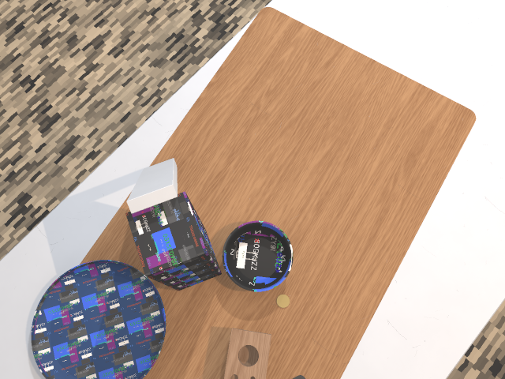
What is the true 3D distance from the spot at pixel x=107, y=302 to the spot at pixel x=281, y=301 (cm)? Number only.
24.9
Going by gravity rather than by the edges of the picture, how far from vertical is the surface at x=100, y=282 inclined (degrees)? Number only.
90
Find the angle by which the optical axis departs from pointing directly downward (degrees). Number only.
16
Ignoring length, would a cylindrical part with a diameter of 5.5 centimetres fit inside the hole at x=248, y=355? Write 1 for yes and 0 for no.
0
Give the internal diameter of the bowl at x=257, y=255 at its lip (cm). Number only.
9.4
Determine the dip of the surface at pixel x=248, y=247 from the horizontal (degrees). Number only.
0
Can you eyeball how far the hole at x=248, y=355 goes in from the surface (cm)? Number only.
2.1
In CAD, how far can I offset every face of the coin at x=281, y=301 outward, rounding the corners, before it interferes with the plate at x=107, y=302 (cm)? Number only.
15.8
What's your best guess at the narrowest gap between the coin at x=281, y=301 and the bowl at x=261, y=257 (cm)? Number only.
2.4
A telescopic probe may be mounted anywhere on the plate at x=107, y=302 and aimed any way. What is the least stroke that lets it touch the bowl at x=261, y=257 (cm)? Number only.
10.0
